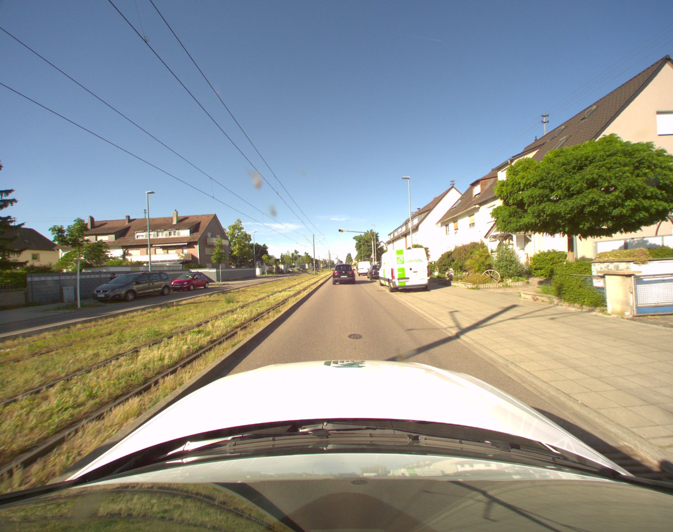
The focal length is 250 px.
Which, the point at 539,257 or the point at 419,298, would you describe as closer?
the point at 419,298

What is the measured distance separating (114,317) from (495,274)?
54.5 feet

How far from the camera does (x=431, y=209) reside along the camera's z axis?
3904 centimetres

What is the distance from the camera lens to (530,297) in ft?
27.2

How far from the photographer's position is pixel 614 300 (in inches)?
225

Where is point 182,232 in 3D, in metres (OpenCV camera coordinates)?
(-26.28, -5.28, 41.70)

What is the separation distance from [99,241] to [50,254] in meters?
58.4

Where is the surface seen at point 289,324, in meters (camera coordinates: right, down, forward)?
(-1.36, 1.56, 6.58)

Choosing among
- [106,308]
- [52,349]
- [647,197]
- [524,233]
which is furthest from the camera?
[106,308]

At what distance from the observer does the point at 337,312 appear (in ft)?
27.0

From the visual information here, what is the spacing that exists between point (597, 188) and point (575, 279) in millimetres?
2292

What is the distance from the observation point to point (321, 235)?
44995 mm

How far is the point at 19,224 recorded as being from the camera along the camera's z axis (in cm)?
2916

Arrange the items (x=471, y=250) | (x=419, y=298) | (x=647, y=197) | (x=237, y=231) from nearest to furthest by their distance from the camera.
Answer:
(x=647, y=197) < (x=419, y=298) < (x=471, y=250) < (x=237, y=231)

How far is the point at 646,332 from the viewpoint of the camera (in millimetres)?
4485

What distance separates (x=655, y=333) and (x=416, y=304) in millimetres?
5602

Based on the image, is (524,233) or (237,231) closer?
(524,233)

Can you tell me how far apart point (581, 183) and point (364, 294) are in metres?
8.85

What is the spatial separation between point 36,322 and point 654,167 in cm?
1966

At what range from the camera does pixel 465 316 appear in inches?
271

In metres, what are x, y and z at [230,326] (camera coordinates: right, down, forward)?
(-3.00, 1.66, 6.84)

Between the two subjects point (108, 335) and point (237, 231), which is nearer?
point (108, 335)

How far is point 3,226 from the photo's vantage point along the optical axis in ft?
93.0
